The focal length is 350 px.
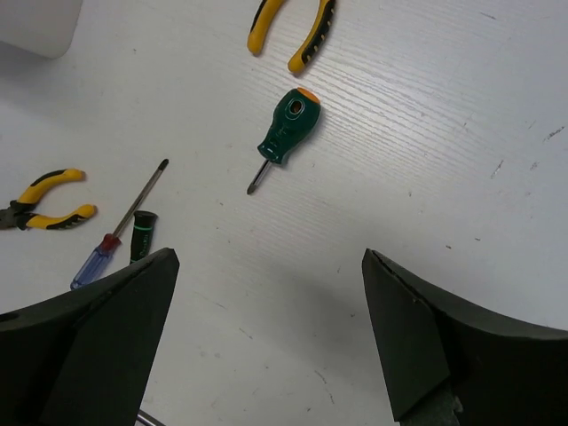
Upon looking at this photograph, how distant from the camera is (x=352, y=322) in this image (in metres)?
0.303

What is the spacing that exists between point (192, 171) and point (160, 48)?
115 mm

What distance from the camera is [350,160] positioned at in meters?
0.287

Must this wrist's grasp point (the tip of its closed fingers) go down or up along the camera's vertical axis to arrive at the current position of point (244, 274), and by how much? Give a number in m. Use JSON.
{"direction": "down", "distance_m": 0.036}

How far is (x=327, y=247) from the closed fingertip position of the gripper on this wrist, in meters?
0.157

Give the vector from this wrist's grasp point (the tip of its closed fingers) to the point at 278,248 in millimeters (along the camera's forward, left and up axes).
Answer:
(162, -1, -10)

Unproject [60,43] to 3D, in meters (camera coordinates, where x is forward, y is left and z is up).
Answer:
(0.328, 0.213, 0.167)

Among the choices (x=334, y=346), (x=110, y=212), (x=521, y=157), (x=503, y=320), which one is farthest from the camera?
(x=110, y=212)

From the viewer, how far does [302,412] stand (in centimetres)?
32.6

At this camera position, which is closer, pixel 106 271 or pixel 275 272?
pixel 275 272

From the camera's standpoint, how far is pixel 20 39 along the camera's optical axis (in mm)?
300

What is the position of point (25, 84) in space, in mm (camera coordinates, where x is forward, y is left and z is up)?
(355, 268, 138)

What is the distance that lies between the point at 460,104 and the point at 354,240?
0.435 feet

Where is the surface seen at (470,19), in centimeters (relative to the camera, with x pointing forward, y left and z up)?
(25.3, -13.7, 14.6)

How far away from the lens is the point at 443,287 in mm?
282

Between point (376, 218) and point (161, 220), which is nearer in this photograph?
point (376, 218)

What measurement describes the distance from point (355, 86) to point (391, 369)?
22.8 cm

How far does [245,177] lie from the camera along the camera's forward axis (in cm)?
31.0

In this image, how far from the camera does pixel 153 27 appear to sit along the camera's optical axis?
1.027 feet

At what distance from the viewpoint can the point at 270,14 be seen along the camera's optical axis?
0.281 metres

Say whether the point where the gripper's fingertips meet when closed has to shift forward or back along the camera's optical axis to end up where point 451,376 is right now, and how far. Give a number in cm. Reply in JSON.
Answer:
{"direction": "back", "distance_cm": 7.6}

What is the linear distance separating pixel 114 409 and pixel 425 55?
0.289 m

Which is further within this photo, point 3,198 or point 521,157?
point 3,198

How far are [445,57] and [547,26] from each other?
0.067 m

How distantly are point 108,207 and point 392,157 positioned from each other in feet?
0.907

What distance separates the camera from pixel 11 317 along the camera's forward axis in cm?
7.6

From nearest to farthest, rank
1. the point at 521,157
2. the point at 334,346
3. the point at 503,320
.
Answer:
the point at 503,320, the point at 521,157, the point at 334,346
